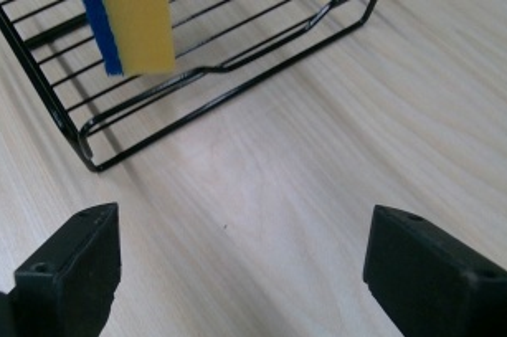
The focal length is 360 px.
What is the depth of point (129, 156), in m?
0.20
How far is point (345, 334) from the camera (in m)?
0.16
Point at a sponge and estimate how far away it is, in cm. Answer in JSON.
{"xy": [139, 32], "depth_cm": 15.5}
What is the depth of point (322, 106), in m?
0.21
